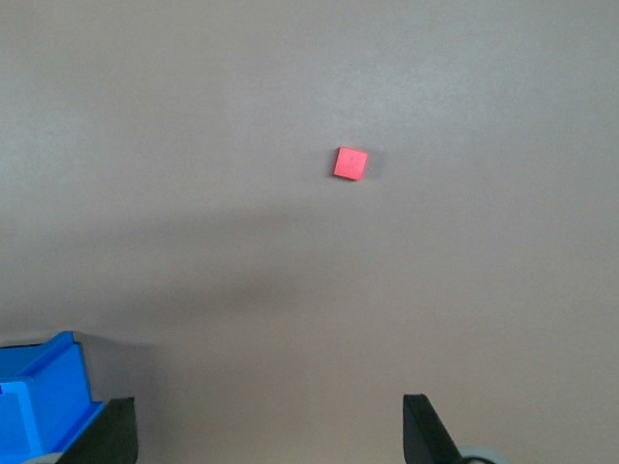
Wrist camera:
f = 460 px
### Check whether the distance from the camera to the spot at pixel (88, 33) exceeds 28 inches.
no

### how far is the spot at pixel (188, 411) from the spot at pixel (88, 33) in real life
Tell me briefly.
21.1 inches or so.

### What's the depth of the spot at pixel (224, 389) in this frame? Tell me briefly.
25.9 inches or so.

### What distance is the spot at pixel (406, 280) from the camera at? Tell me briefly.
That's 24.2 inches.

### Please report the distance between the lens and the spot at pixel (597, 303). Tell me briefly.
24.1 inches, roughly.

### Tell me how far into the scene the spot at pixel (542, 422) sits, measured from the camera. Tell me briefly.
The depth is 25.5 inches.

